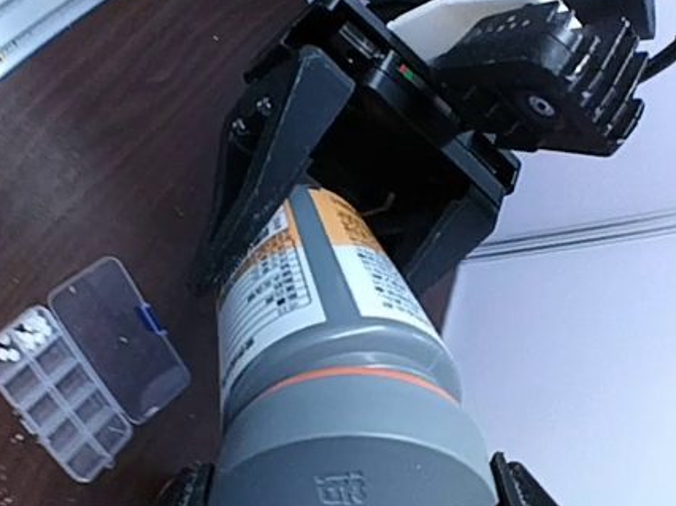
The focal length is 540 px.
Operator: How long would a straight line from the surface at (169, 221) to the surface at (84, 262) be? Give it in mm.
Robot: 96
Operator: Need depth of the surface at (84, 262) from the camera. Give it in mm.
Robot: 394
Operator: I'd like to know the distance between the surface at (429, 194) and the surface at (176, 100). Give it in mm.
Robot: 375
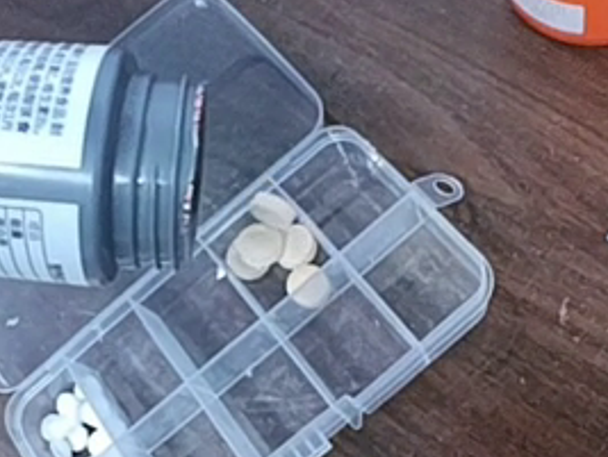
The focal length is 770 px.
Operator: How long would a straight line from the surface at (14, 412) to the surface at (74, 235) be? Give it in mm.
Robot: 97
Operator: Need depth of the surface at (385, 362) from the camera. Give it in mm.
Robot: 194
Operator: I'd like to know the distance between the surface at (155, 385) and the surface at (385, 362). Give it in mm.
Robot: 63
